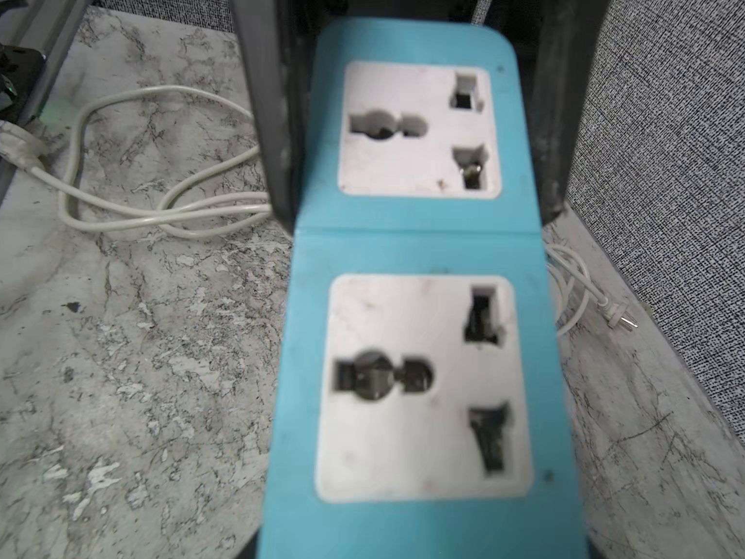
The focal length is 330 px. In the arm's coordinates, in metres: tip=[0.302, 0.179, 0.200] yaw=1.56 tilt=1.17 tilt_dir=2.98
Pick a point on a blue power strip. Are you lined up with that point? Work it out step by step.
Blue power strip: at (510, 538)
Spot straight below the gripper: (437, 470)
Gap right in the picture ≈ -0.008 m (measured in the arm's xy plane; from this camera angle, the point appears right of the landing spot)
Gap up in the picture ≈ -0.017 m
Picture right, in the arm's axes = (cos(yaw), sin(yaw)) = (cos(1.56), sin(1.56)) = (0.011, 1.000)
Picture up, in the arm's axes = (-sin(yaw), cos(yaw)) = (-1.000, 0.011)
Move = gap right * picture right + gap up * picture up = -0.008 * (0.011, 1.000) + (-0.017) * (-1.000, 0.011) = (0.017, -0.008) m
Target = tip + move = (0.302, 0.179) + (0.017, -0.008) = (0.319, 0.171) m
Distance to move = sqrt(0.017^2 + (-0.008)^2) = 0.019 m
Lined up (within 0.02 m)? 0.019 < 0.02, so yes
